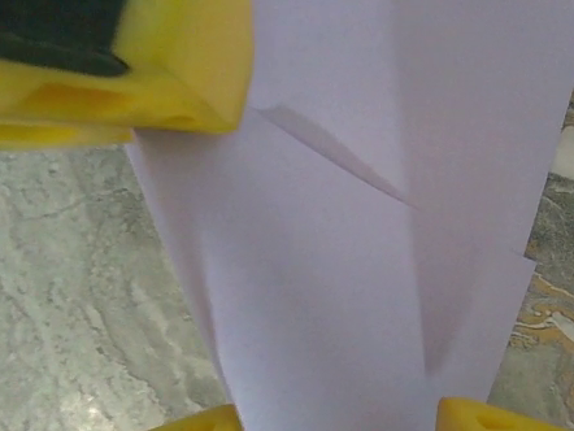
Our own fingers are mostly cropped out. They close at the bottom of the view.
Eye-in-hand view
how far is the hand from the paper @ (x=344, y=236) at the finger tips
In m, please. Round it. 0.04 meters from the fingertips.
